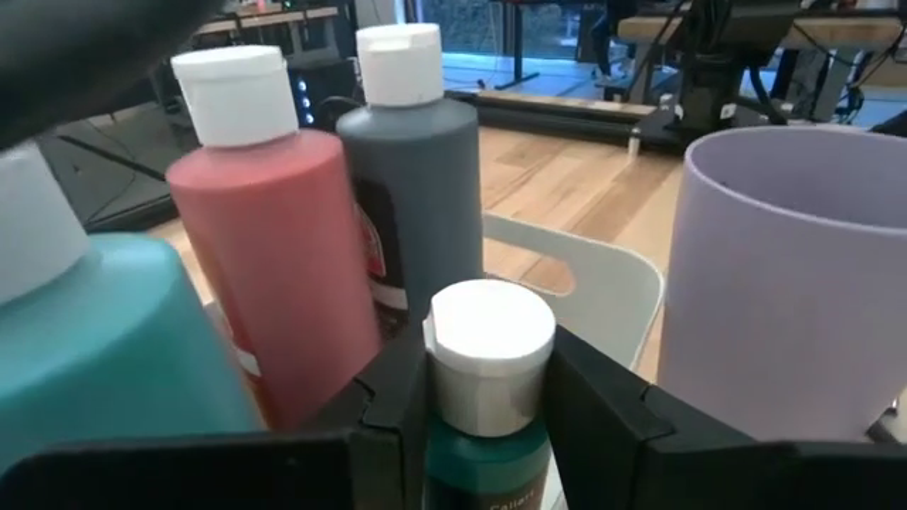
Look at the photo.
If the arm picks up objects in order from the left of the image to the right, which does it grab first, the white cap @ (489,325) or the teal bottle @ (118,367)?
The teal bottle
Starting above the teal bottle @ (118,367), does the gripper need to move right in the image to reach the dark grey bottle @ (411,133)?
Yes
